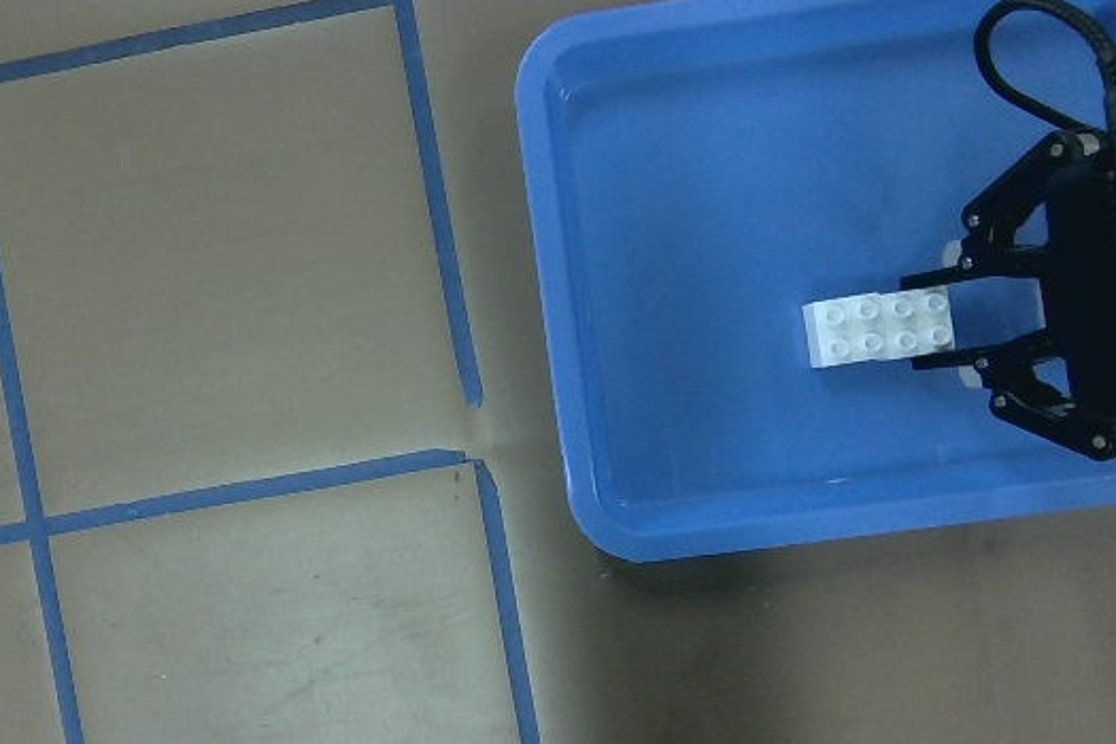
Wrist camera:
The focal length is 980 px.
Is the white block seen at column 900, row 324 more than 50 mm wide, edge to edge? Answer: No.
In the real world, how long is the white block seen at column 900, row 324? Answer: 68 mm.
distance camera the white block seen at column 900, row 324 Answer: 479 mm.
